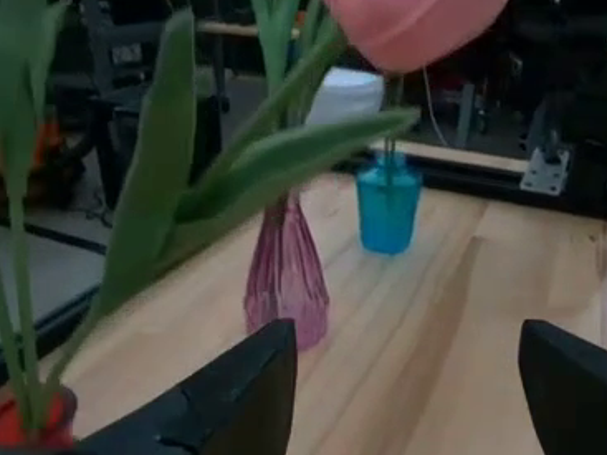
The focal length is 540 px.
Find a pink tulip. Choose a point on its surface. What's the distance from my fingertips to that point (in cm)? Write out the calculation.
Where the fingertips would meet: pixel (417, 348), depth ≈ 11.0 cm
Pink tulip: pixel (414, 0), depth ≈ 11.2 cm
Ahead = object depth - fingertip depth = 11.2 - 11.0 = 0.2 cm
Right of the fingertips ≈ 0.0 cm
Down from the fingertips ≈ -7.2 cm
Straight-line distance = √(ahead² + right² + down²) = √(0.2² + 0.0² + (-7.2)²) = 7.2 cm
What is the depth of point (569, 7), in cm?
46.2
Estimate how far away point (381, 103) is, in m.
2.465
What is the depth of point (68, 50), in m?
3.278
